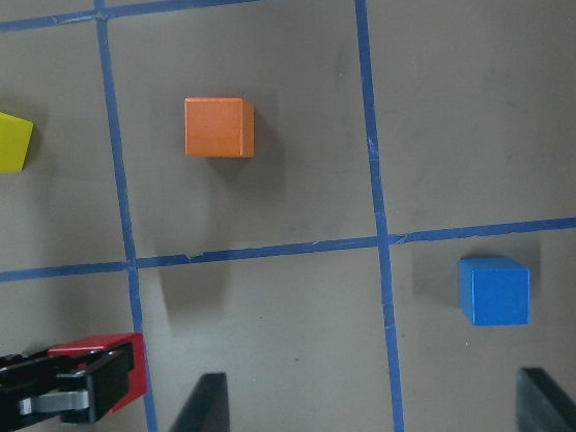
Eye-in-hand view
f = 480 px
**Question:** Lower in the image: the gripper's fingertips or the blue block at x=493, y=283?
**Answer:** The gripper's fingertips

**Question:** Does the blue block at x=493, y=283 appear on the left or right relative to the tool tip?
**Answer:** Right

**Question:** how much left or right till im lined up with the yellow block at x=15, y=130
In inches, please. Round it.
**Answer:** 12 in to the left

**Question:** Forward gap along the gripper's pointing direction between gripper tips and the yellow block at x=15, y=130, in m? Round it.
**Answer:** 0.29 m

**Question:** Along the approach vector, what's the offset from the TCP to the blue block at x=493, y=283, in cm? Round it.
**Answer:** 25 cm

